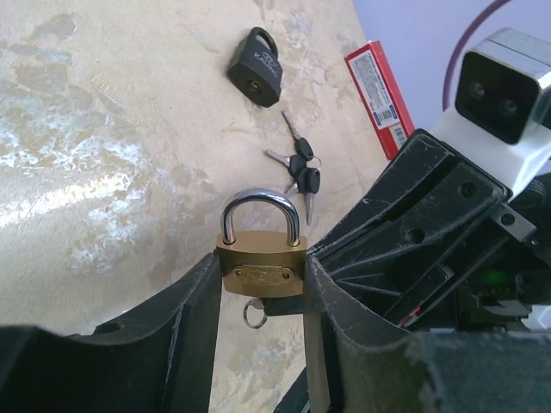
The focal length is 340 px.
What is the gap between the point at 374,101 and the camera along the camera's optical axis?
539mm

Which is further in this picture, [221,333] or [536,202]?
[221,333]

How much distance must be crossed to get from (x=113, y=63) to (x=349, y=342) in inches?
10.22

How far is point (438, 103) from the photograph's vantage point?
639 mm

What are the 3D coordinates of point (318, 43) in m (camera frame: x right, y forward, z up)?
(0.053, 0.476, 0.237)

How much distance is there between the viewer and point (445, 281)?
18.6cm

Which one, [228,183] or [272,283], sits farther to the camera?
[228,183]

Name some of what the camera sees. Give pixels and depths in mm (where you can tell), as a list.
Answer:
- brass padlock (263, 268): 137 mm
- small silver ring (254, 315)
- key (300, 168): 372 mm

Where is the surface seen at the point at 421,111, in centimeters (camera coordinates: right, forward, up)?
(27.8, 66.1, 19.4)

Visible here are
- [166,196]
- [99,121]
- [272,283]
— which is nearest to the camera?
[272,283]

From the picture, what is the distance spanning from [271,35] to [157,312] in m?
0.39

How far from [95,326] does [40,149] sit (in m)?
0.11

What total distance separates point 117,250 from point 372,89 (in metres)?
0.46

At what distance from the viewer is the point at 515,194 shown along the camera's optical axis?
17.1 centimetres

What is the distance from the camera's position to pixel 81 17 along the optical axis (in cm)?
23.0

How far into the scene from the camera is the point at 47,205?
0.19 meters

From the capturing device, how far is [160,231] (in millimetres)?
242

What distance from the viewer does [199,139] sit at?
0.28 m
